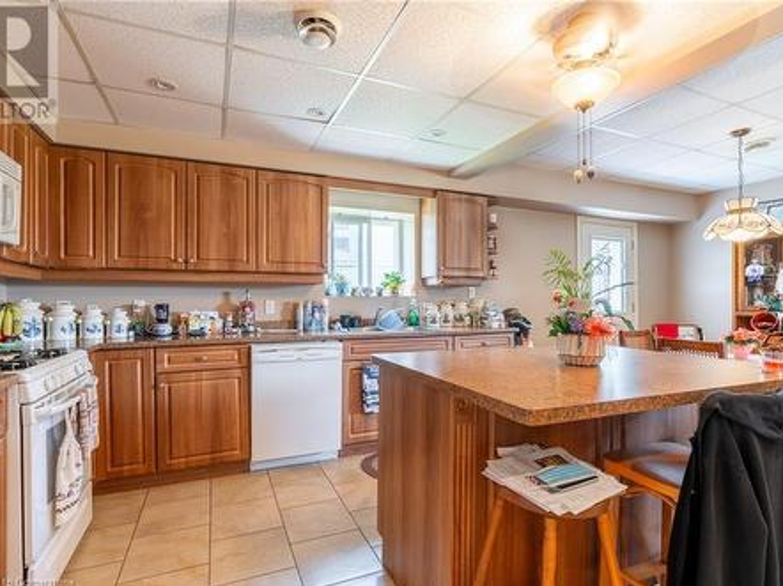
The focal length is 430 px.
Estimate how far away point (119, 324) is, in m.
3.01
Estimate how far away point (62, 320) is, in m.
2.78
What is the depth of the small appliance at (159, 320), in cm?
319.5
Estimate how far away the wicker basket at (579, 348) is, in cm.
179.8
